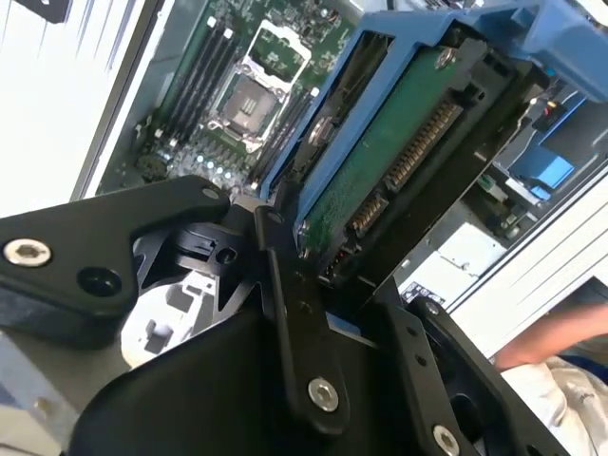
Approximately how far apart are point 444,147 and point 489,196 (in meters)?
0.40

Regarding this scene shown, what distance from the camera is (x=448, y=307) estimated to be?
436 mm

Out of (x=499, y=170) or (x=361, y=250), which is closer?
(x=361, y=250)

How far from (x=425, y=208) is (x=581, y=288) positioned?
40.34 inches

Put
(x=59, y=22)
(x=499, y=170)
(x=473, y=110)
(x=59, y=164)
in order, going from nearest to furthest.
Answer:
(x=473, y=110) < (x=499, y=170) < (x=59, y=22) < (x=59, y=164)

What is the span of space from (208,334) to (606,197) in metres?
0.68

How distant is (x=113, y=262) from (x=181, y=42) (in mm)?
414

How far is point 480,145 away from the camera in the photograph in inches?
3.56

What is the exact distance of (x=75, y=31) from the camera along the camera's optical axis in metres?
0.46

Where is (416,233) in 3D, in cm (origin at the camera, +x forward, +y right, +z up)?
(10.2, 3.1, -0.2)

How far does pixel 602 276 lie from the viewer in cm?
76.3

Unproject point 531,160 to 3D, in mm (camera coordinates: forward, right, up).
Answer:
(385, 236, 68)

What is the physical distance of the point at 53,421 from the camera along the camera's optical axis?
0.198 feet

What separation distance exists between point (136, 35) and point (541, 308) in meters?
0.74

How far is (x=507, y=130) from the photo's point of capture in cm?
8.8

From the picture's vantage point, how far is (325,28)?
43.5 centimetres

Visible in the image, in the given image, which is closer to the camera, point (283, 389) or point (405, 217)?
point (283, 389)

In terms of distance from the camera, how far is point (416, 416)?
0.236 feet

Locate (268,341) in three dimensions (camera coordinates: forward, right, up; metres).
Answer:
(0.078, -0.007, -0.024)

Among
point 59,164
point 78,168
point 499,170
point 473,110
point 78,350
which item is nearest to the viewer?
point 78,350

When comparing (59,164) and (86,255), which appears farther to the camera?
(59,164)

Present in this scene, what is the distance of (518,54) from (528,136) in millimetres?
325

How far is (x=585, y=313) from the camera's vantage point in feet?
2.84
